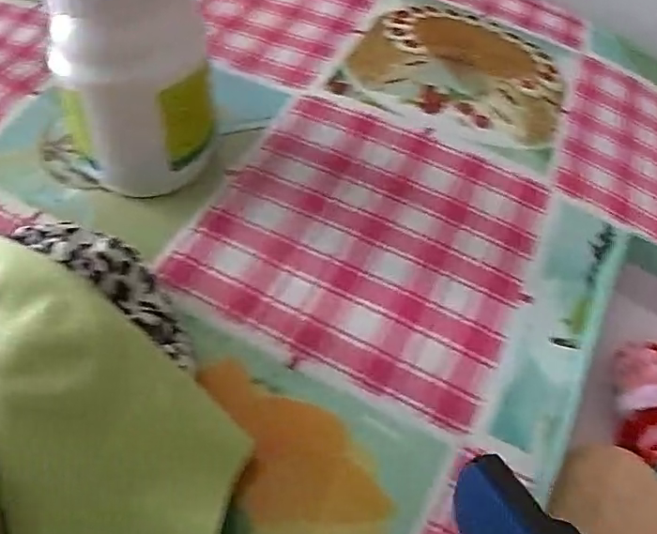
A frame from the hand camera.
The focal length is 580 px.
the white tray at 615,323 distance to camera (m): 0.20
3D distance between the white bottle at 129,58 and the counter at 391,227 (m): 0.12
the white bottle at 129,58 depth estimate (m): 0.17
